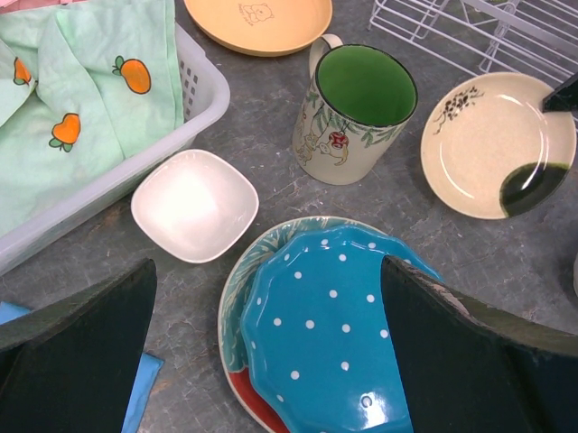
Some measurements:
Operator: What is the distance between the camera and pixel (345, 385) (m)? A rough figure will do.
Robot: 0.33 m
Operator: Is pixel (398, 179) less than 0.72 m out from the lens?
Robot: yes
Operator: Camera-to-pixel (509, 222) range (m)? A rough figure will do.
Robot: 0.48 m
